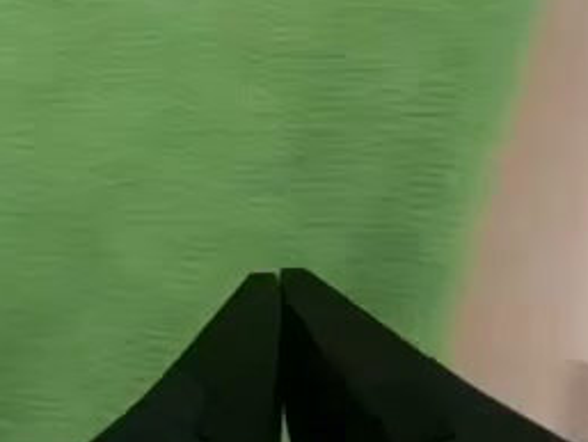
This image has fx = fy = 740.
Q1. What distance is the spot at x=396, y=372 from the camera at?
A1. 7.4 cm

Q2. Depth of the spot at x=60, y=262 from the viewer?
A2. 13.2 cm

Q3. How far back from the lens is the spot at x=250, y=246?
A3. 14.5 cm

Q4. What's the range from the camera to the spot at x=328, y=143?
A4. 15.4 cm

